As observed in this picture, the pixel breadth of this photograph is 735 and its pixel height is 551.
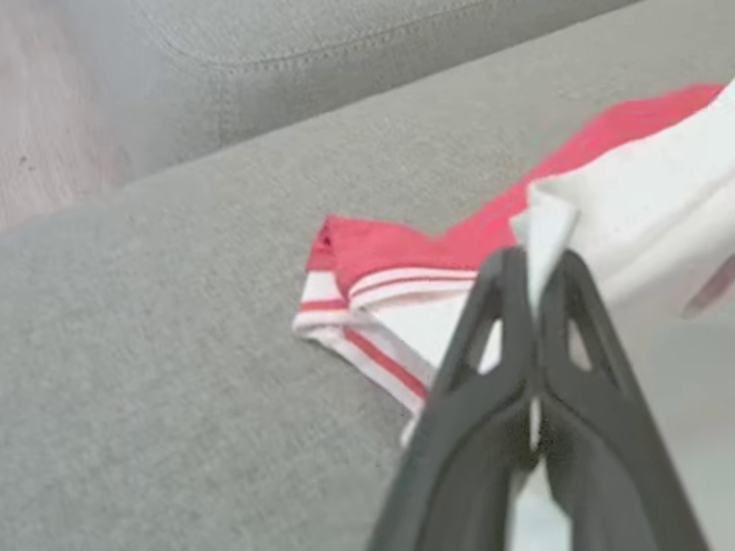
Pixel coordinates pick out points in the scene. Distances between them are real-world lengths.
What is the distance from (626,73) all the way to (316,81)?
22.6 centimetres

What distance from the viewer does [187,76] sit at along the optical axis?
0.514 meters

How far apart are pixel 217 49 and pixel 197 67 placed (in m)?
0.017

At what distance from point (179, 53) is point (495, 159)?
0.306 meters

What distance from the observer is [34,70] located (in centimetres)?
130.9

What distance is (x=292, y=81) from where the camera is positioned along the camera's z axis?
1.610ft

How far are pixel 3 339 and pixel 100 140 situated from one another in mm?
896

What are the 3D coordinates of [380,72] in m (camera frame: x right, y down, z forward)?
(0.009, -0.131, 0.500)

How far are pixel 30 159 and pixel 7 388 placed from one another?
0.930m

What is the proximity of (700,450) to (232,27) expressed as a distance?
1.409 ft

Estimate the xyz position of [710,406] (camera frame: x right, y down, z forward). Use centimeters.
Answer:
(8.0, 3.2, 17.5)

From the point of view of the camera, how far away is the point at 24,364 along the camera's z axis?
0.251 metres

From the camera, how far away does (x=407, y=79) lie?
50.6 centimetres

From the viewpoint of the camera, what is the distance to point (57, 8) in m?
1.485

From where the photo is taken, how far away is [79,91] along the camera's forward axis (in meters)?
1.221

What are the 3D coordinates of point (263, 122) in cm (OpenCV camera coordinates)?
(-6.2, -9.5, 49.4)

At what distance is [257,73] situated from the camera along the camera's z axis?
49.2 cm

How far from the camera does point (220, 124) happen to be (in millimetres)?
499
